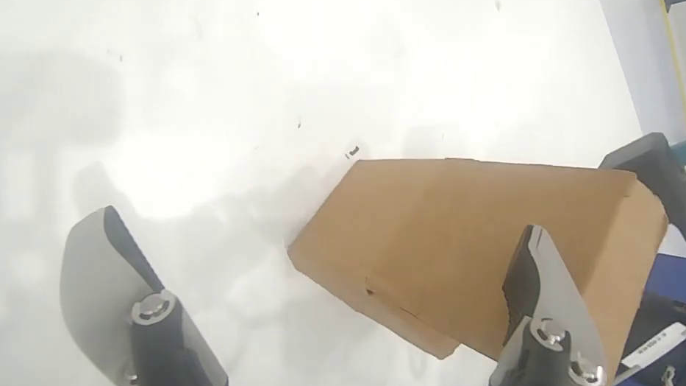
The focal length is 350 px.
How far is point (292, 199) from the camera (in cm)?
21.9
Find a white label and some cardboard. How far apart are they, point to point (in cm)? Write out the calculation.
White label: pixel (656, 346), depth: about 16.8 cm
Cardboard: pixel (415, 244), depth: about 16.1 cm
Gap across the image: about 13.5 cm
Depth gap = 16.8 - 16.1 = 0.7 cm
Distance = sqrt(gap across the image^2 + depth gap^2) = sqrt(13.5^2 + 0.7^2) = 13.5 cm
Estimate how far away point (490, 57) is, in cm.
31.5
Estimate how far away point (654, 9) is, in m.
2.313
